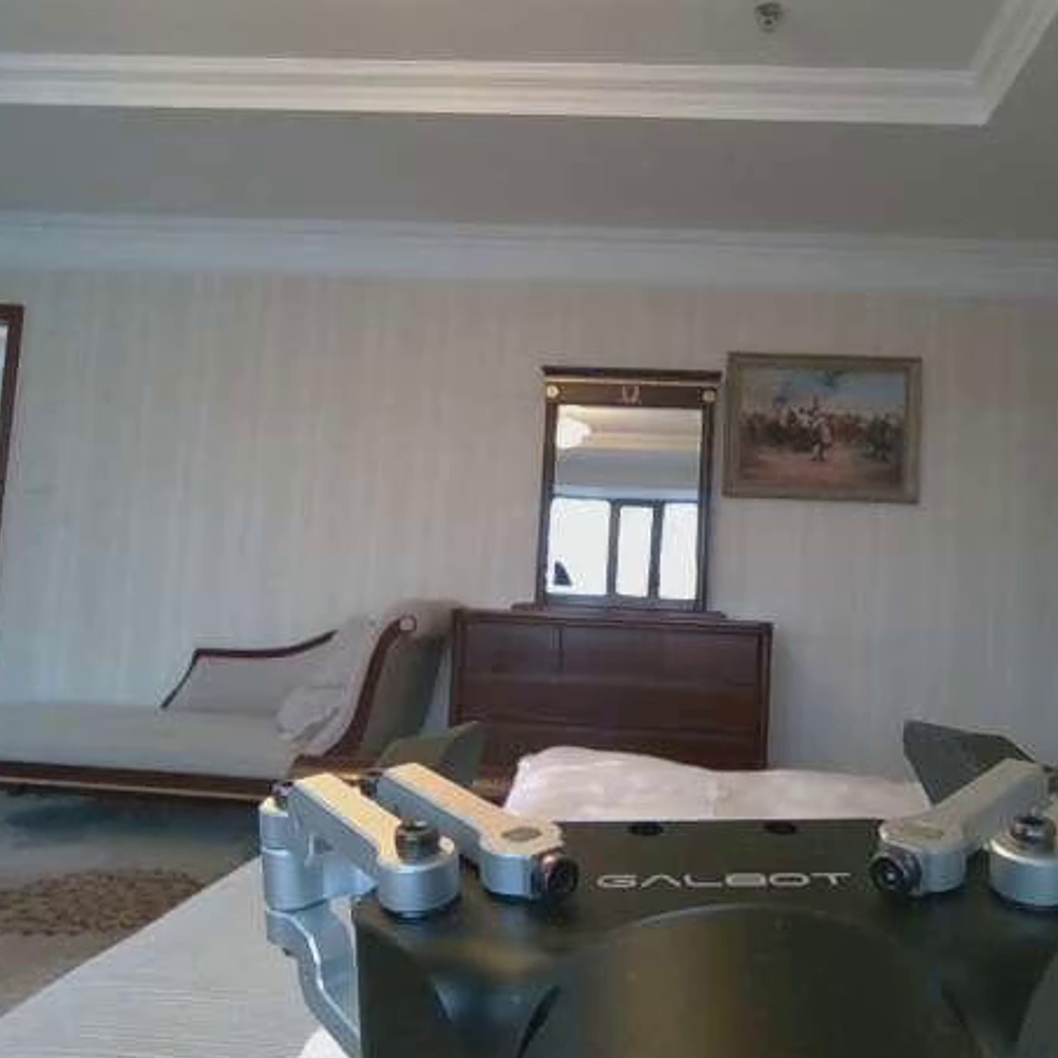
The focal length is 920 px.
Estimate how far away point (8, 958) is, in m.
2.19
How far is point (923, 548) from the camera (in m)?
3.76
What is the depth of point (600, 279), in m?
3.89
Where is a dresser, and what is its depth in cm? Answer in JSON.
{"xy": [675, 686], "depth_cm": 329.1}
